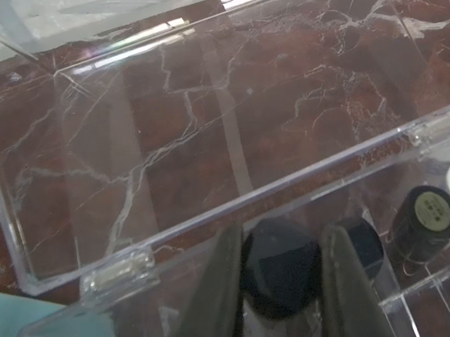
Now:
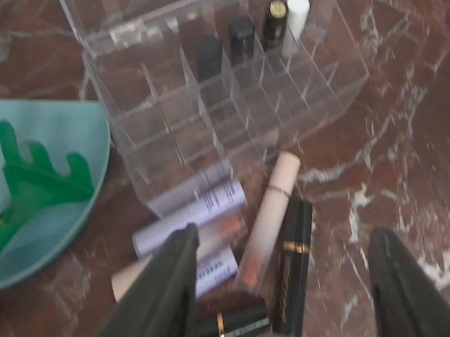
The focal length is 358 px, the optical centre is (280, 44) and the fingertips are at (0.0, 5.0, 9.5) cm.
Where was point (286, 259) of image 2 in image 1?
out of view
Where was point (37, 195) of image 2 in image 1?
out of view
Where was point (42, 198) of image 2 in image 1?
out of view
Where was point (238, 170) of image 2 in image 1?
out of view
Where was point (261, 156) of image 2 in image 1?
out of view
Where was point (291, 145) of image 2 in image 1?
out of view
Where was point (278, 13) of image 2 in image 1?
[436, 222]
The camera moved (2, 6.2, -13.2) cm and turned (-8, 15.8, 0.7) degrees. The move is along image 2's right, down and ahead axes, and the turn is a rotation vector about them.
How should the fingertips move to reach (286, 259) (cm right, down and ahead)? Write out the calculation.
In image 1: out of view, so can't triangulate
Estimated depth ≈ 25.2 cm
Right of the camera ≈ 0.4 cm
Down from the camera ≈ 14.2 cm
Offset = (right, down, depth) − fingertips = (0.4, 14.2, 25.2) − (0.0, 5.0, 9.5) = (0.4, 9.2, 15.7) cm
Would the fingertips close on that exact spot? no
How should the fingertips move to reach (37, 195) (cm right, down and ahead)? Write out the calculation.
In image 1: out of view, so can't triangulate
Estimated depth ≈ 25.5 cm
Right of the camera ≈ -17.4 cm
Down from the camera ≈ 10.1 cm
Offset = (right, down, depth) − fingertips = (-17.4, 10.1, 25.5) − (0.0, 5.0, 9.5) = (-17.4, 5.1, 16.0) cm
Would the fingertips close on that exact spot? no
